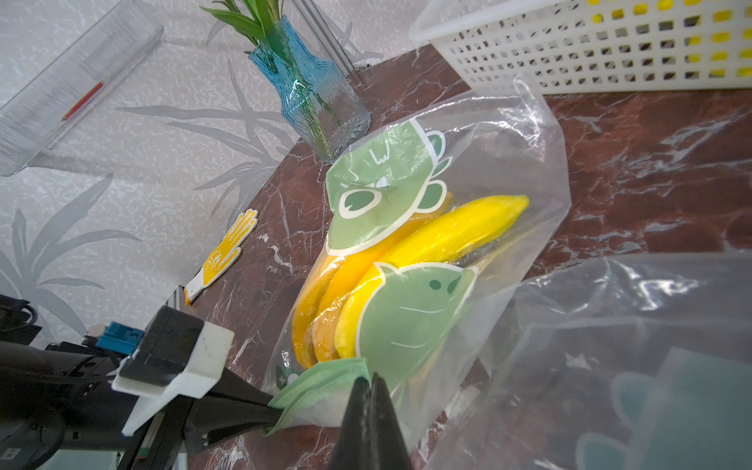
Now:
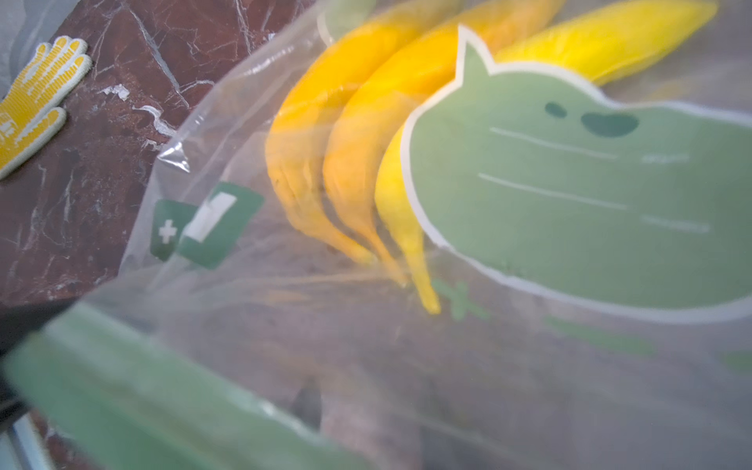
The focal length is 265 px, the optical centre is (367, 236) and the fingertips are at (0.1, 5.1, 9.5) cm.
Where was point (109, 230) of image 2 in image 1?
[242, 317]
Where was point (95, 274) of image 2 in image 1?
[231, 342]
